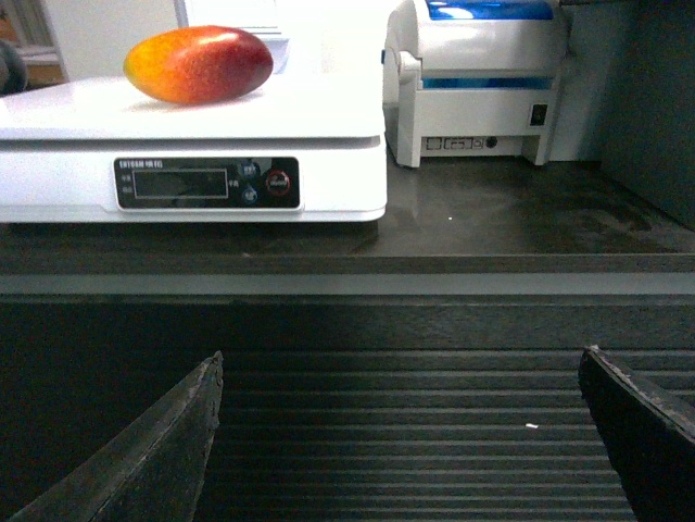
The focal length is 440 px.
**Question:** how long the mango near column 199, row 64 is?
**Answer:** 118 millimetres.

